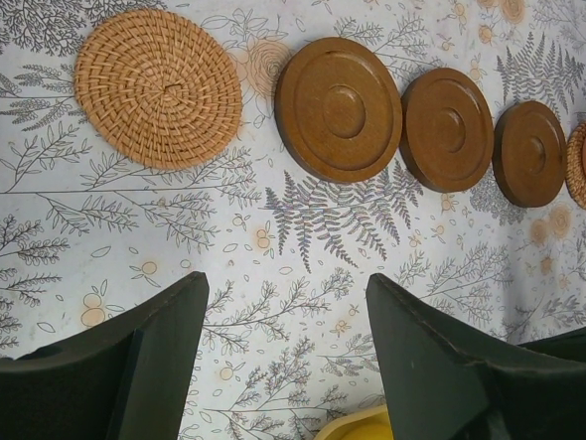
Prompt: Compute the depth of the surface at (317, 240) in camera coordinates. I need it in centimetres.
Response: 29.3

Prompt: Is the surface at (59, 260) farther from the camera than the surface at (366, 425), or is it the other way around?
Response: surface at (366, 425)

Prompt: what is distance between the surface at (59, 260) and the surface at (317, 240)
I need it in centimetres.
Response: 16.9

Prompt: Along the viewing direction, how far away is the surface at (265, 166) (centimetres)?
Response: 27.6

